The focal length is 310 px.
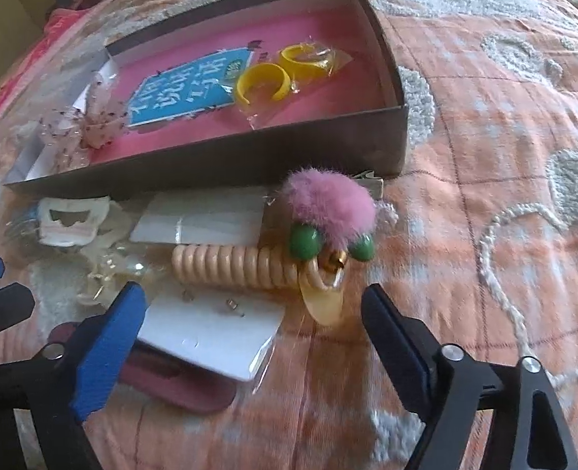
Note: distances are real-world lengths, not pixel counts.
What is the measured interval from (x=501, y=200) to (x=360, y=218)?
0.08 metres

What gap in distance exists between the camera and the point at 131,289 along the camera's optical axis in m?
0.10

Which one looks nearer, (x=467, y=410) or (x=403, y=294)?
(x=467, y=410)

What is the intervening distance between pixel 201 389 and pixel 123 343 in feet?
0.15

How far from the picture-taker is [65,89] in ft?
1.11

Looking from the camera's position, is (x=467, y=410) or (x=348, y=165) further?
(x=348, y=165)

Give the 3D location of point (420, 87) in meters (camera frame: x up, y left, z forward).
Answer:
(0.090, -0.086, 0.169)

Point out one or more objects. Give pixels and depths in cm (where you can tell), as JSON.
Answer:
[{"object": "earring card", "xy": [215, 329], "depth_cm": 12.5}, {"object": "coil hair tie", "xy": [235, 265]}]

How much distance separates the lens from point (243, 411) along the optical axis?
0.12m

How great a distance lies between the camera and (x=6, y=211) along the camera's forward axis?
0.22 meters

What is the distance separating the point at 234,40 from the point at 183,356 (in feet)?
0.90

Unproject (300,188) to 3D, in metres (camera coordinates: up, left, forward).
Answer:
(0.017, -0.004, 0.116)

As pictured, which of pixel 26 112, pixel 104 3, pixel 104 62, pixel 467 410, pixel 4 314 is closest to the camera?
pixel 467 410

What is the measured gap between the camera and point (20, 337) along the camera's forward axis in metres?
0.15

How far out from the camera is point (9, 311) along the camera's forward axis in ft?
0.32

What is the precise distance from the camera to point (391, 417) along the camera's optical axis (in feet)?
0.33

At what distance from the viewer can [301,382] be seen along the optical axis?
117 millimetres

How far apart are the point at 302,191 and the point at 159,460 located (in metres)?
0.14
